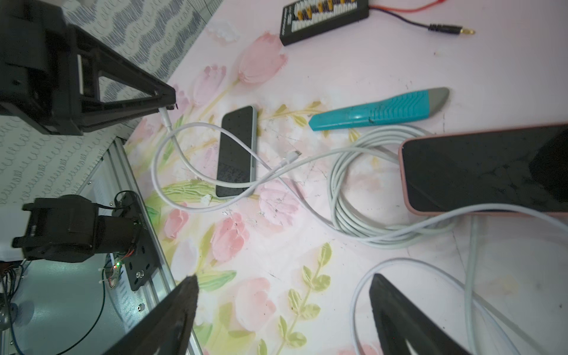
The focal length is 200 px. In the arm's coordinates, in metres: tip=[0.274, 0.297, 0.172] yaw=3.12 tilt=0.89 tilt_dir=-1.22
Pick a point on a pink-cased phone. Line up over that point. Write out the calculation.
Pink-cased phone: pixel (486, 172)
Spot straight below the gripper: (338, 266)
Error right in the picture ≈ 0.146 m
Error up in the picture ≈ 0.082 m
Picture right, in the arm's axes = (cos(yaw), sin(yaw)) = (cos(3.12), sin(3.12)) = (-1.000, 0.022)
Picture up, in the arm's axes = (-sin(yaw), cos(yaw)) = (-0.022, -1.000)
Move = error right × picture right + error up × picture up = 0.146 × (-1.000, 0.022) + 0.082 × (-0.022, -1.000) = (-0.148, -0.079) m
Goal = tip + move = (0.274, 0.297) + (-0.148, -0.079) = (0.126, 0.218) m
Length of the move = √((-0.148)² + (-0.079)²) = 0.168 m
Lined up already (within 0.02 m)? 0.168 ≥ 0.02, so no
